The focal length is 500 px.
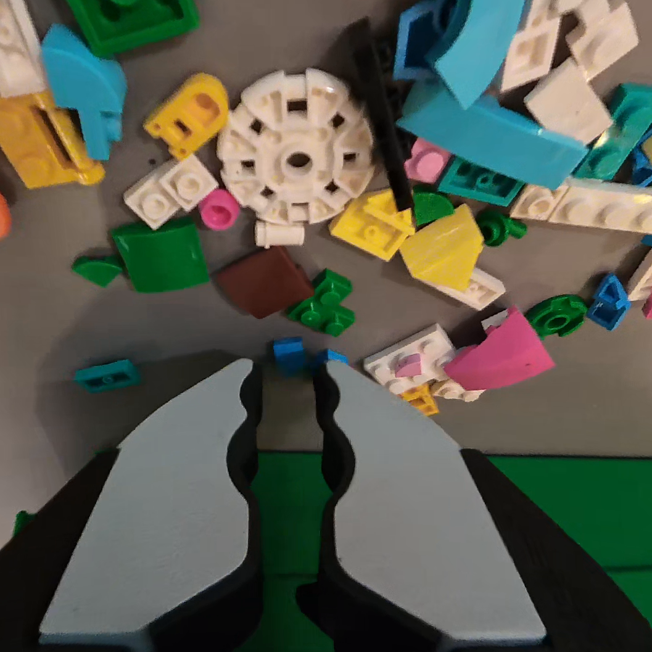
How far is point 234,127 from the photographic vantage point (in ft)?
0.287

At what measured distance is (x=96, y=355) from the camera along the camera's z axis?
13.6 centimetres

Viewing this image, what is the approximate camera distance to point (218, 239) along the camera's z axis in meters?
0.110

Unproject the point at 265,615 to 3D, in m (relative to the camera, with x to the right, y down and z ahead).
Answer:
(-0.020, 0.092, 0.144)

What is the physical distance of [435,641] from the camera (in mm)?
59

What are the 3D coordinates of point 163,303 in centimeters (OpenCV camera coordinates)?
(-4.1, -0.5, 12.3)

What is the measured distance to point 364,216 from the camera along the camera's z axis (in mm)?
107

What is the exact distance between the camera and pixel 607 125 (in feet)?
0.318

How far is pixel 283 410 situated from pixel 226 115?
0.347ft

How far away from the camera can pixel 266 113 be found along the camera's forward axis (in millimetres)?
87

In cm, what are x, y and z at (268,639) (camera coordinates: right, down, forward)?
(-1.8, 9.7, 14.0)

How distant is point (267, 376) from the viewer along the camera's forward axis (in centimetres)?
15.3

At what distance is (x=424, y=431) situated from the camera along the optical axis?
9.9cm
